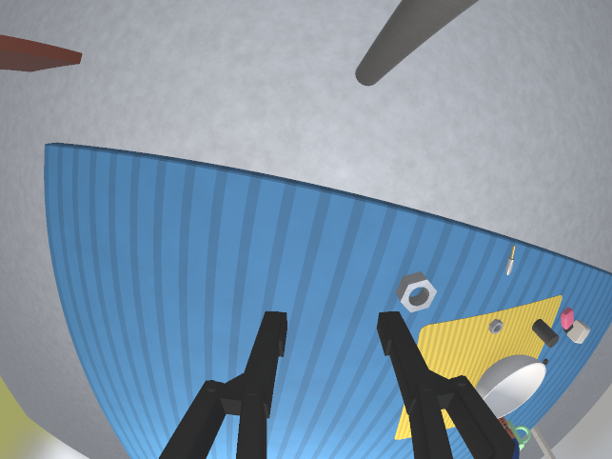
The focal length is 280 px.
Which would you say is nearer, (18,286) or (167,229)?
(167,229)

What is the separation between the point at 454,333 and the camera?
0.321 metres

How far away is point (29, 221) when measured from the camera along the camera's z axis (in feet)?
3.538

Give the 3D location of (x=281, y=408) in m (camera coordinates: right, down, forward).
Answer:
(-0.042, 0.281, 0.371)

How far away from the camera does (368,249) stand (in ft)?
0.937

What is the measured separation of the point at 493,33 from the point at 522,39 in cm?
18.1

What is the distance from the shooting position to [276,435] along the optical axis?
1.317ft

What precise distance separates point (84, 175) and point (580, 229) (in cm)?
201.6

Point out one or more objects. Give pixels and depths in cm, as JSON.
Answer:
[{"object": "plug", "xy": [510, 262], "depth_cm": 28.0}, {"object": "bowl", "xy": [512, 386], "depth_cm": 34.1}, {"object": "nut", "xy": [421, 297], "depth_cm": 29.3}, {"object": "cylinder", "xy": [545, 332], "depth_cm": 28.9}]

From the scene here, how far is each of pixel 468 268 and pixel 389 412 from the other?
28.2cm

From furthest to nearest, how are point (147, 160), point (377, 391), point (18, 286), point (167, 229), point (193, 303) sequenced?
1. point (18, 286)
2. point (377, 391)
3. point (193, 303)
4. point (167, 229)
5. point (147, 160)

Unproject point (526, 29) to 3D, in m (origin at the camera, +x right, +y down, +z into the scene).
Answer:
(1.012, -0.943, 0.741)

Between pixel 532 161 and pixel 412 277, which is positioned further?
pixel 532 161

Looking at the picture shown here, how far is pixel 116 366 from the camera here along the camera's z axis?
1.189ft

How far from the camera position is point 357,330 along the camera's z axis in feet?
1.046

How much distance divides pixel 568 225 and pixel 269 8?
1.794 m

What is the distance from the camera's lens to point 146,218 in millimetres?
279

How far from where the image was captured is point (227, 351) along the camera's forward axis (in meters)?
0.334
